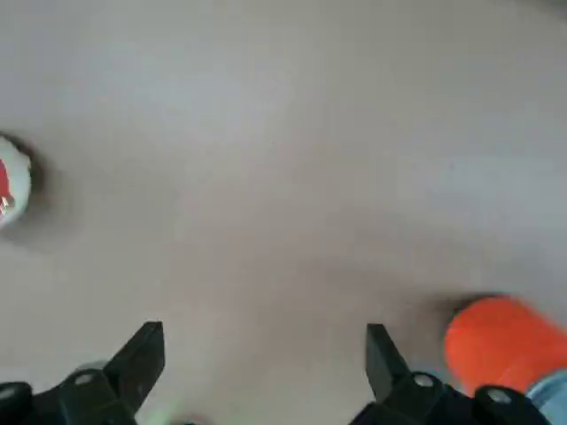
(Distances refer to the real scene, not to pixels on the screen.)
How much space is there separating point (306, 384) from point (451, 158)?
19.80 inches

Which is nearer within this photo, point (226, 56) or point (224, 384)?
point (226, 56)

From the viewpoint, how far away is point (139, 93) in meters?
0.590

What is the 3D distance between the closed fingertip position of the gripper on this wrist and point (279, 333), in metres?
0.530

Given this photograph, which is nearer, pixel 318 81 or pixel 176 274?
pixel 318 81

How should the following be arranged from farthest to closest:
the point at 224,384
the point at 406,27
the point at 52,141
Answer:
the point at 224,384, the point at 52,141, the point at 406,27

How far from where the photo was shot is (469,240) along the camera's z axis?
0.614m

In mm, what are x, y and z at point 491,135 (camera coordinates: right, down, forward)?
(350, -140, 578)

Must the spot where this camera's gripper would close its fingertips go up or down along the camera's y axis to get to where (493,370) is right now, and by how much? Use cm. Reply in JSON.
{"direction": "down", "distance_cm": 17.4}

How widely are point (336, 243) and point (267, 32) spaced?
378mm

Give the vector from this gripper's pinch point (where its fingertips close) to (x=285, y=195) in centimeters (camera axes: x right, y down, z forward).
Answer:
(0.9, -9.0, 45.5)

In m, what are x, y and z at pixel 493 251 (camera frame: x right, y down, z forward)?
(0.377, 0.062, 0.615)

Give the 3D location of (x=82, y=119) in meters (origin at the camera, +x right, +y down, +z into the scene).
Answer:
(-0.356, -0.173, 0.600)

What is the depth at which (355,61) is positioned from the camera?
0.566 meters

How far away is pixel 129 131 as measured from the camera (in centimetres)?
60.1

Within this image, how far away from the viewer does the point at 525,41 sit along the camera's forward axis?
0.546 meters

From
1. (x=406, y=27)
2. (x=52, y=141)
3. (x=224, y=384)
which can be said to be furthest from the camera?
(x=224, y=384)

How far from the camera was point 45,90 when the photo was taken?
59.1cm

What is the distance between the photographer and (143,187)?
24.32 inches

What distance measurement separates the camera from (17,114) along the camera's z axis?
0.602 metres

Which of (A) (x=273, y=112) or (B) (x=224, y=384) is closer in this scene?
(A) (x=273, y=112)

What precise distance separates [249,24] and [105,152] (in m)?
0.334

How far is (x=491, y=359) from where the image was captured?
512 millimetres

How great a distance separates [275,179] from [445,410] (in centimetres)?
53.4

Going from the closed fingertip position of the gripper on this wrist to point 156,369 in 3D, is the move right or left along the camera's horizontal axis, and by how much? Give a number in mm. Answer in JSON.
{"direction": "left", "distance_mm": 42}

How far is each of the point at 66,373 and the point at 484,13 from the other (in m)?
1.003

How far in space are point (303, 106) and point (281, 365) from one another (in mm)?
486
